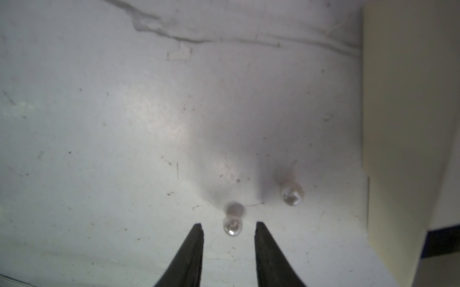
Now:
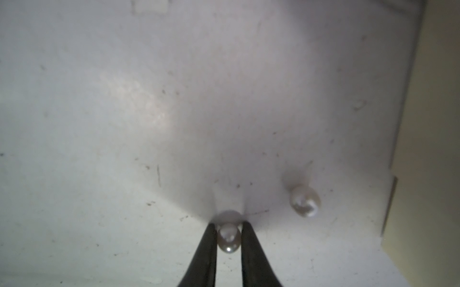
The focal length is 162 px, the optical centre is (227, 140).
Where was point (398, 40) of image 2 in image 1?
[349, 72]
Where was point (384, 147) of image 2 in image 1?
[353, 149]
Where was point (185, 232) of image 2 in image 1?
[196, 220]
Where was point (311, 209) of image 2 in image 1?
[296, 198]
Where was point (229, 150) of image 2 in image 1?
[230, 151]
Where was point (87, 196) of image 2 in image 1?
[123, 186]
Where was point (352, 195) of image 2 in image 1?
[334, 191]
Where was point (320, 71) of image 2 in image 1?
[294, 93]
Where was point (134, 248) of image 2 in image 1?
[154, 234]
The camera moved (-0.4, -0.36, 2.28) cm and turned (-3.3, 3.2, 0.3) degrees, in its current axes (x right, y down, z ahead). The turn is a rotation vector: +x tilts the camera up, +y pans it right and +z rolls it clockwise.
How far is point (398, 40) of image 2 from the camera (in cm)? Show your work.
Same point in image 1: (349, 72)
Lens distortion: small, but non-square pixels can throw off triangulation
Estimated depth ≈ 5.2 cm
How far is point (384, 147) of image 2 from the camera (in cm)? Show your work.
Same point in image 1: (353, 149)
Lens distortion: small
Corrected for the turn = (353, 149) rotated by (3.3, -3.2, -0.3) degrees = (339, 139)
Shift in x = 339 - 384 = -45 px
Pixels from centre = 339 - 227 = 112 px
Depth = (focal length · move right - pixels from centre · move ahead) / shift = (162 · (-0.4) - 112 · 2.28) / (-45) = (-64.8 - 255.36) / (-45) = -320.16 / (-45) = 7.1 cm
